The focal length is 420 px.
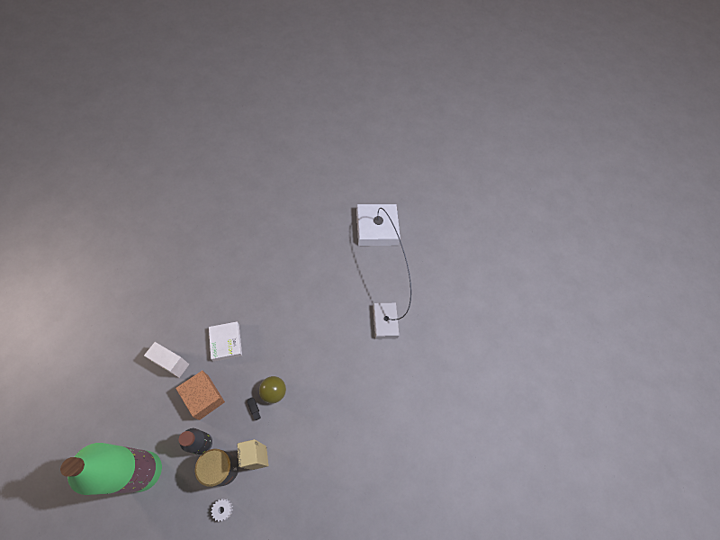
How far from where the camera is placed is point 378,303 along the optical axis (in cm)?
118.8

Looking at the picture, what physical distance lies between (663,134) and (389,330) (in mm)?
1361

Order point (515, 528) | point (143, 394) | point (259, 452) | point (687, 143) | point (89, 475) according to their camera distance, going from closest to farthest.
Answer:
point (89, 475)
point (259, 452)
point (515, 528)
point (143, 394)
point (687, 143)

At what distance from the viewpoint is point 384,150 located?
1484 millimetres

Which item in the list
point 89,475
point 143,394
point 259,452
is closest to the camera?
point 89,475

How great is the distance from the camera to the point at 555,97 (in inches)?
65.64

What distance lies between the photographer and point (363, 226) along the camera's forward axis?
128.5 centimetres

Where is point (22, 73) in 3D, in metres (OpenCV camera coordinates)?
(-1.228, -0.714, 1.533)

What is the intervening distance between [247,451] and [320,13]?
1.751m

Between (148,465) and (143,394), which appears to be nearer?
(148,465)

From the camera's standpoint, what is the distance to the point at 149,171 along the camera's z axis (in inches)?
54.18

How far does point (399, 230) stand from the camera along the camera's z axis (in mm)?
1288

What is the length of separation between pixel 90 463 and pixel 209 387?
0.308 meters

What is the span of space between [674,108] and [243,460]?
78.55 inches

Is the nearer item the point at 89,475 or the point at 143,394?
the point at 89,475

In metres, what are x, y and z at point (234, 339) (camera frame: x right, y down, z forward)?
(-0.333, 0.185, 1.118)

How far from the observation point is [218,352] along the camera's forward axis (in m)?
1.100

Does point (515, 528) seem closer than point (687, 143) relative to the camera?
Yes

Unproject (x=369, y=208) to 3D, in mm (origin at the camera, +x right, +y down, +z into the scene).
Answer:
(29, -192, 1317)

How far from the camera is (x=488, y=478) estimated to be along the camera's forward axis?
3.389ft

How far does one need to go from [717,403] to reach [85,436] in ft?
5.404

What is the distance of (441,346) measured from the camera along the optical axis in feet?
3.860

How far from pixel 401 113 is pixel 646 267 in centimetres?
97.5
